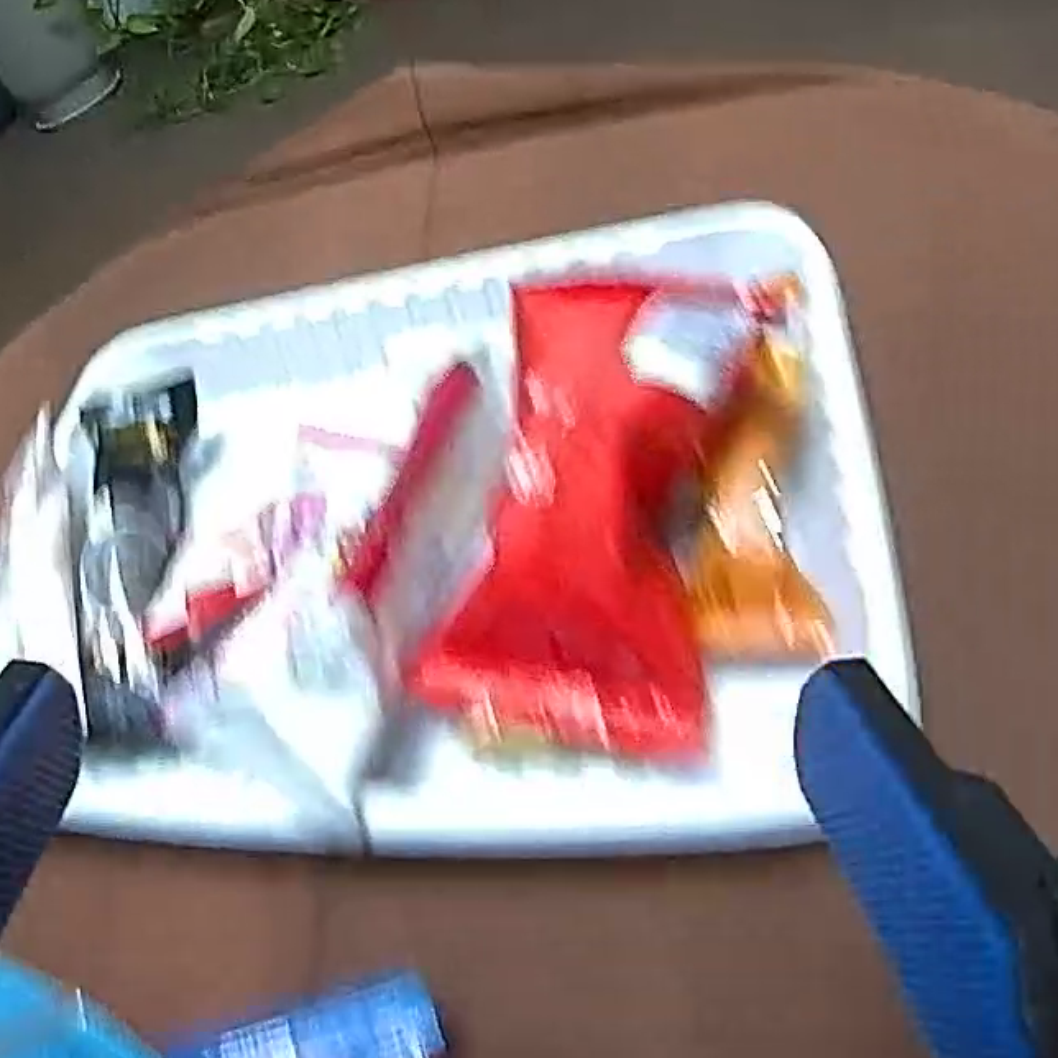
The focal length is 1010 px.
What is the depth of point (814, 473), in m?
0.240
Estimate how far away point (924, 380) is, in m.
0.276
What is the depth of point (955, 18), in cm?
122.1
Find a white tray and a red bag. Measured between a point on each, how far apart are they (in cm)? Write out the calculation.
White tray: at (462, 810), depth ≈ 20.2 cm
Red bag: at (572, 648), depth ≈ 21.7 cm
Gap across the image ≈ 4.1 cm
Depth gap = 21.7 − 20.2 = 1.5 cm
Straight-line distance = √(gap across the image² + depth gap²) = √(4.1² + 1.5²) = 4.4 cm
